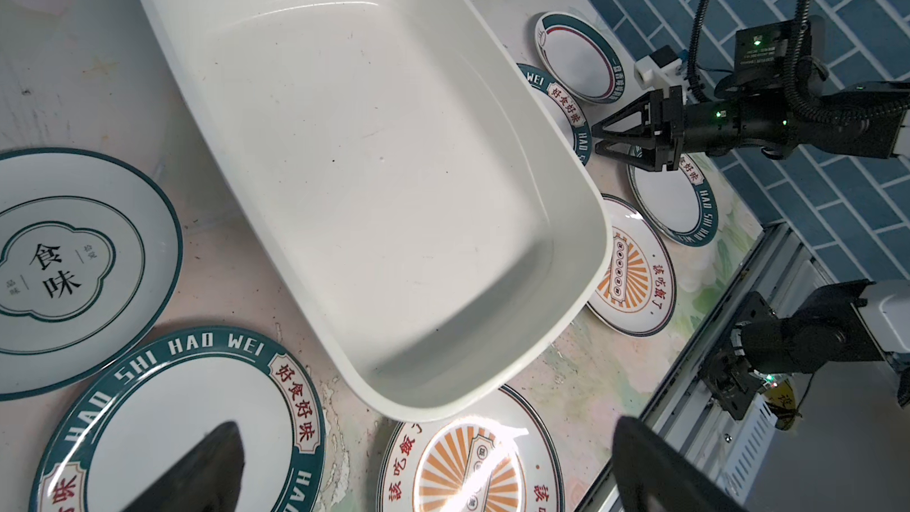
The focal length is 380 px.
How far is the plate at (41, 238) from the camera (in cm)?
27.7
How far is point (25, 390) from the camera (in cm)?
26.1
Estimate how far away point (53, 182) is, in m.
0.31
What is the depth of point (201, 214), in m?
0.35
